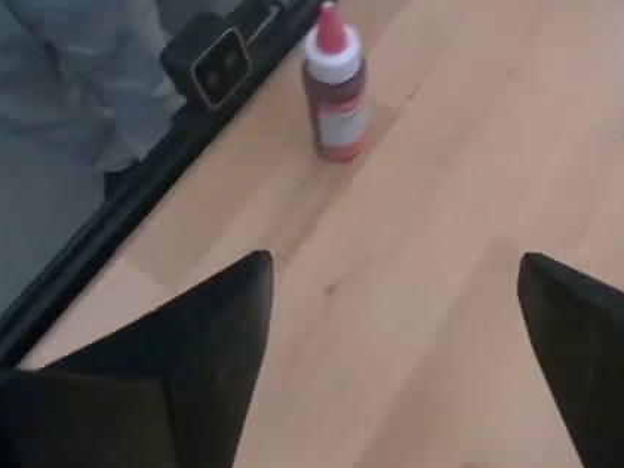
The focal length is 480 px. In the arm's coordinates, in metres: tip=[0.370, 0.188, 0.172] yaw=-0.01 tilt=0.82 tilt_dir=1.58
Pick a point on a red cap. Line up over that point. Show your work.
Red cap: pixel (331, 28)
Where the gripper would land: (377, 375)
Error right in the image ≈ -0.022 m
Error up in the image ≈ 0.139 m
Image right, in the arm's axes = (cos(yaw), sin(yaw)) = (cos(-0.01), sin(-0.01)) = (1.000, -0.010)
Image up, in the arm's axes = (-sin(yaw), cos(yaw)) = (0.010, 1.000)
Move = error right × image right + error up × image up = -0.022 × (1.000, -0.010) + 0.139 × (0.010, 1.000) = (-0.021, 0.139) m
Target = tip + move = (0.370, 0.188) + (-0.021, 0.139) = (0.349, 0.327) m
Length of the move = √((-0.021)² + 0.139²) = 0.141 m
Already lined up (within 0.02 m)? 0.141 ≥ 0.02, so no
